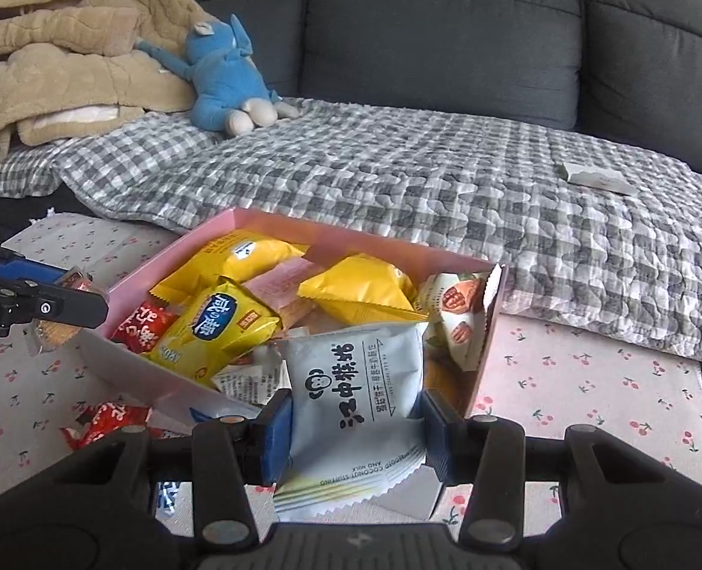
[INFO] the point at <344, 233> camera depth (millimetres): 368
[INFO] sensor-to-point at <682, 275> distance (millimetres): 312
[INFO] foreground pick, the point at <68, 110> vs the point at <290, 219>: point at <290, 219>
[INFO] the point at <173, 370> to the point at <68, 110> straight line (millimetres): 671
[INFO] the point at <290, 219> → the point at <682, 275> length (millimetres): 347
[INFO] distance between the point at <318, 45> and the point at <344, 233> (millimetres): 658
